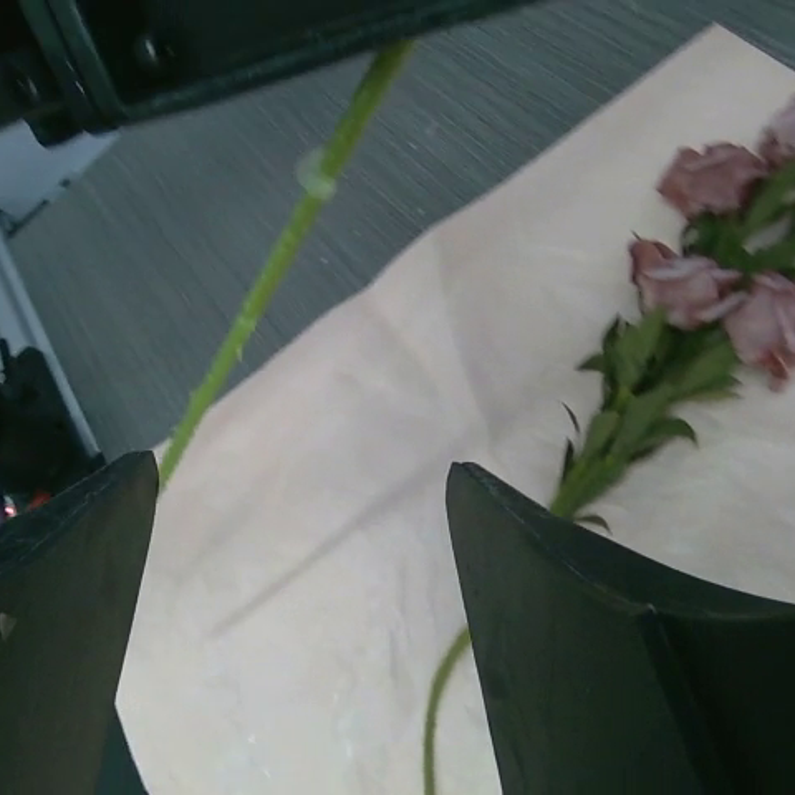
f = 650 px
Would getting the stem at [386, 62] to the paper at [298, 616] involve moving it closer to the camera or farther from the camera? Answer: farther
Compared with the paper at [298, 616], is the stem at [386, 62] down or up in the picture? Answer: up
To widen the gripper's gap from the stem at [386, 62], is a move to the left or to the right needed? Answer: left
